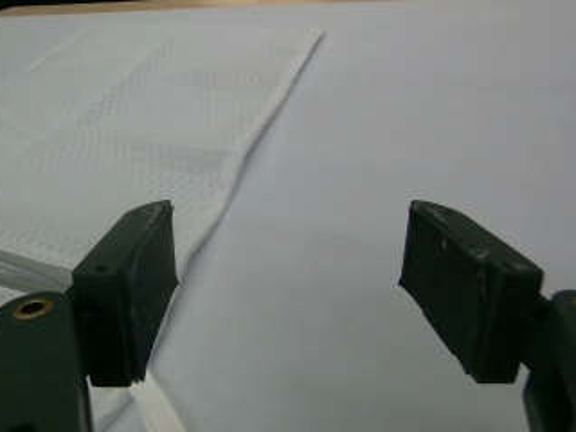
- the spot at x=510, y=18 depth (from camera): 31.5 cm
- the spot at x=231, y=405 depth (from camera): 14.2 cm
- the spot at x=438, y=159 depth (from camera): 21.6 cm
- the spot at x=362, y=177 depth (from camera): 21.5 cm
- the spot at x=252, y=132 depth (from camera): 25.7 cm
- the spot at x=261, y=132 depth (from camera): 25.7 cm
